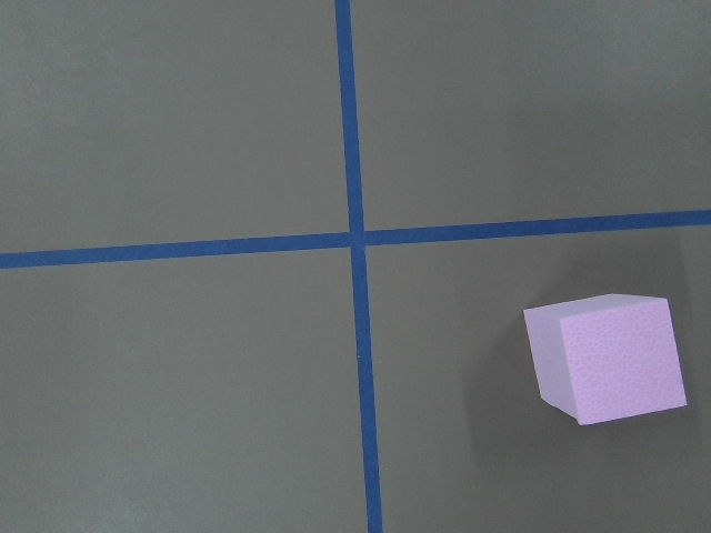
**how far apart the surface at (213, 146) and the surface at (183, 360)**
15 cm

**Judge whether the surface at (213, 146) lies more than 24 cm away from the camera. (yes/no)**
yes

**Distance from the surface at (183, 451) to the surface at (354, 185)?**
21 cm

